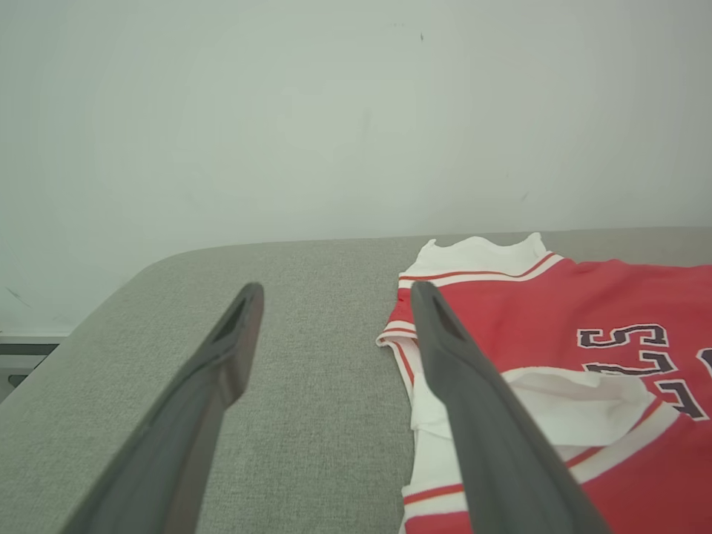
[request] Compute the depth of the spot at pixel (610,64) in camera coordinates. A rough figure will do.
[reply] Approximately 0.57 m
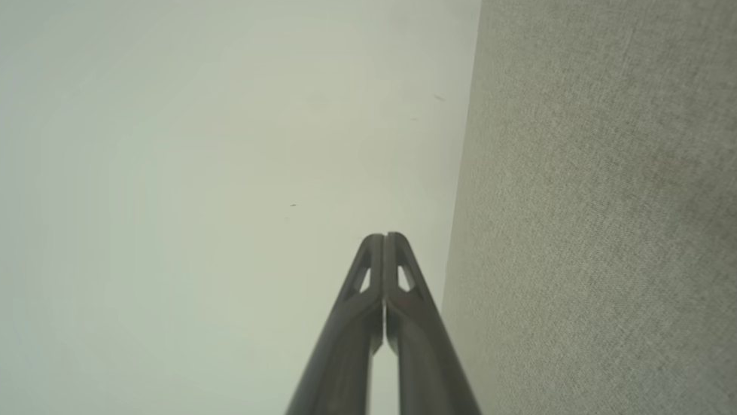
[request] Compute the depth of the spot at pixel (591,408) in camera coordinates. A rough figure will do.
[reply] Approximately 0.17 m
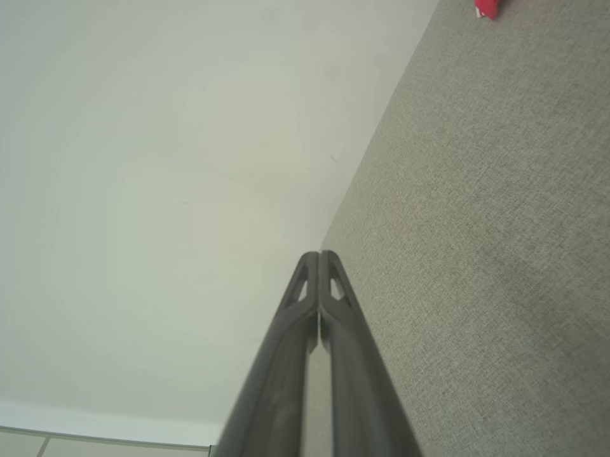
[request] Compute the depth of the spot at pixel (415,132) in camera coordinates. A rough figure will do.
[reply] Approximately 0.33 m
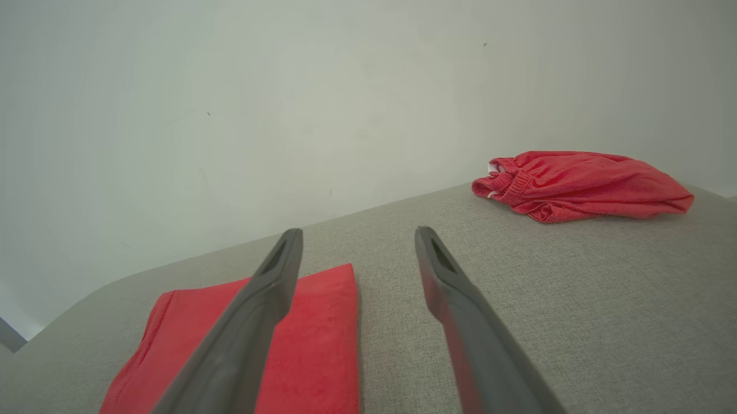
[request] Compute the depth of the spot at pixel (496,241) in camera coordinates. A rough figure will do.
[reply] Approximately 0.31 m
